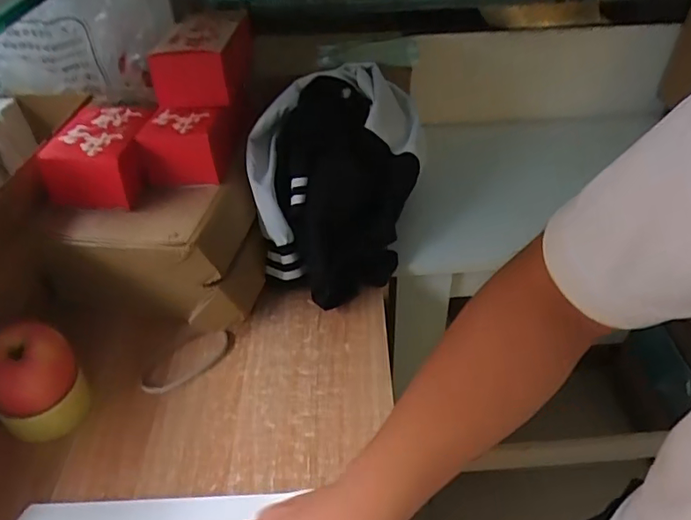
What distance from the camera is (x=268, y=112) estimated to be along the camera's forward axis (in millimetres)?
650

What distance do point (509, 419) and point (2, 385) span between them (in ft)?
1.40

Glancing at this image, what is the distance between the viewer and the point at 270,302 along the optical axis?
0.66m

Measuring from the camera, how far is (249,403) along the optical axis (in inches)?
21.96

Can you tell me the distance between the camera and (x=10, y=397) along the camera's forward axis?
0.47 m

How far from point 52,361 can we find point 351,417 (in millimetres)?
287

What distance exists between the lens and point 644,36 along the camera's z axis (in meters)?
0.96

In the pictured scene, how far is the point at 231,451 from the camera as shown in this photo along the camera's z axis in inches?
20.26

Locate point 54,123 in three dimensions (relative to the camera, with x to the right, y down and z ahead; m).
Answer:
(-0.392, -0.183, 0.717)

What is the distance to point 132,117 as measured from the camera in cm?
61.3

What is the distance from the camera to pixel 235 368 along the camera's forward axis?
1.944ft

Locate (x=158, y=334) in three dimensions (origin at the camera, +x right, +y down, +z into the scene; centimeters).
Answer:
(-22.8, 9.1, 64.9)

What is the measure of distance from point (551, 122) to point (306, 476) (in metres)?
0.83

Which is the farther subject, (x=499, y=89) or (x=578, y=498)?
(x=578, y=498)

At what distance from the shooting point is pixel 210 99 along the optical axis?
61.2 centimetres

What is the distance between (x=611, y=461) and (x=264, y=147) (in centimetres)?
105.4

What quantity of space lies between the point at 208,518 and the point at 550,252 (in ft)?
1.18

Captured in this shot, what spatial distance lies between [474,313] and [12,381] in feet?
1.33

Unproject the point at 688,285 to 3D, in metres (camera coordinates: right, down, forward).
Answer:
(0.172, 0.013, 0.263)

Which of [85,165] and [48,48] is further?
[48,48]

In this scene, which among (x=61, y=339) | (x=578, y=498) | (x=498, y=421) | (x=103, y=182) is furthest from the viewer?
(x=578, y=498)

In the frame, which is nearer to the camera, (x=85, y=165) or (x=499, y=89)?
(x=85, y=165)

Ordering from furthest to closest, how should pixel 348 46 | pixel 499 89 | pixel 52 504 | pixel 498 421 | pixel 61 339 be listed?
pixel 499 89
pixel 348 46
pixel 61 339
pixel 52 504
pixel 498 421
